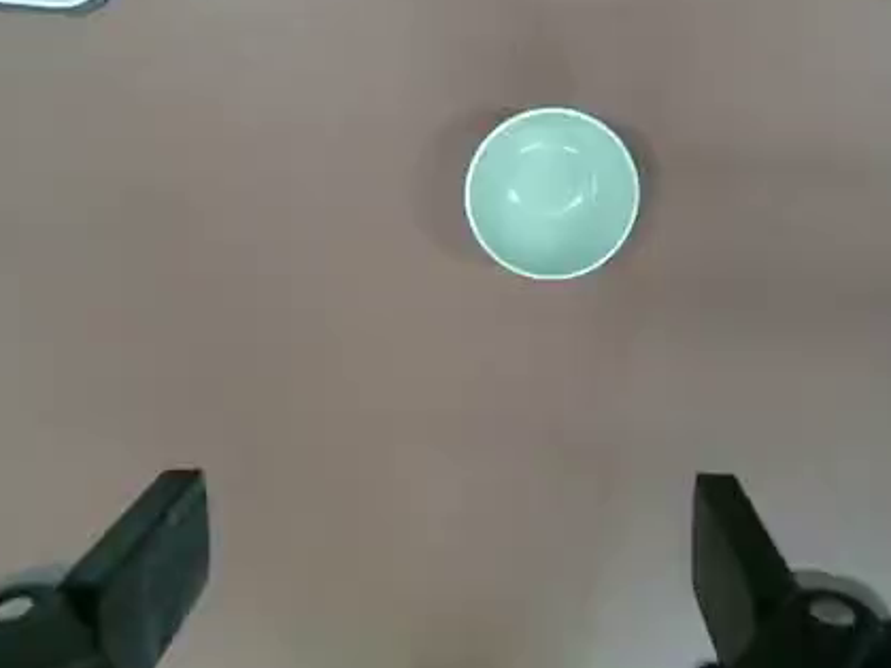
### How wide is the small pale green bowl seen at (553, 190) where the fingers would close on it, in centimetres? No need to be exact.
12 cm

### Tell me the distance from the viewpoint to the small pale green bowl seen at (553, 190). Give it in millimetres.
611 mm

